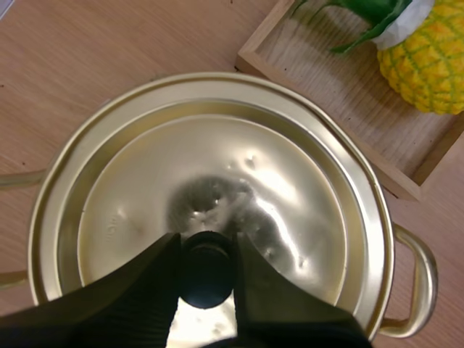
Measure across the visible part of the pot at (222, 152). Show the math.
True size ≈ 17.8 cm
Opposite edges: (10, 175), (387, 215)
Size in the image = sqrt((387 - 10)^2 + (215 - 175)^2) = 379 px
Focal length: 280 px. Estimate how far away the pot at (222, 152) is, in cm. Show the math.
Distance from the camera = focal length * true size / size in the image = 280 * 17.8 / 379 = 13.2 cm
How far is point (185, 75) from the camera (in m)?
0.130
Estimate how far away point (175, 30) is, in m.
0.201
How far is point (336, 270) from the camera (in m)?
0.141
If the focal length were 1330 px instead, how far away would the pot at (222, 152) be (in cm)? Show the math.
Distance from the camera = focal length * true size / size in the image = 1330 * 17.8 / 379 = 62.5 cm
